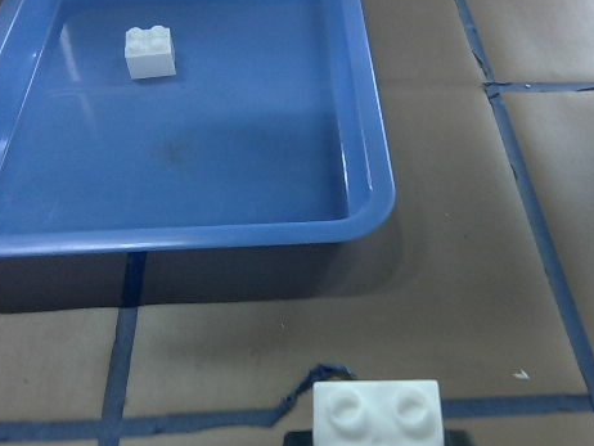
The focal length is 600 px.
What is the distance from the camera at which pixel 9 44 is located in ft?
1.449

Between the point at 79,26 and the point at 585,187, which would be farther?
the point at 79,26

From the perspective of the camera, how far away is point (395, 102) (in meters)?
0.431

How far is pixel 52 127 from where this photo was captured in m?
0.420

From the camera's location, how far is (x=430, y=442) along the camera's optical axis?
13.7cm

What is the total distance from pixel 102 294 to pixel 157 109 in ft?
0.507

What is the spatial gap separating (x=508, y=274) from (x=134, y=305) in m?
0.207

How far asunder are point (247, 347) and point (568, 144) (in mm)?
256

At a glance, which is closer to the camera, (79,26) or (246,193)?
(246,193)

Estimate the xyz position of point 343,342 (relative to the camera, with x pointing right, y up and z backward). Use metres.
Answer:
(0.024, -0.062, -0.307)

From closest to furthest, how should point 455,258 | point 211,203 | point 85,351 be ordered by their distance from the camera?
point 85,351 → point 455,258 → point 211,203

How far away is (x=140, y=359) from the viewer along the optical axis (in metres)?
0.305

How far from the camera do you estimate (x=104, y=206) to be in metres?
0.372

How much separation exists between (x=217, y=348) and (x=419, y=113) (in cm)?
22.4

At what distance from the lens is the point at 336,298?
324 mm

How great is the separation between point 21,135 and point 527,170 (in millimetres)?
337

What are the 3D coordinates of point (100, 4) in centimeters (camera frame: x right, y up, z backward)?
(-16.3, 18.2, -51.8)

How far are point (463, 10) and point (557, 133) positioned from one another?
0.158 m

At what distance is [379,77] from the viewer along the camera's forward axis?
45.0cm

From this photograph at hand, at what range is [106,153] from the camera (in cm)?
40.2

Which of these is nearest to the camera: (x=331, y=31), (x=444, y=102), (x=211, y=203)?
(x=211, y=203)

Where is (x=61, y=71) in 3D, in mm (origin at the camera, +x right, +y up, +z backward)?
(-174, 112, -460)
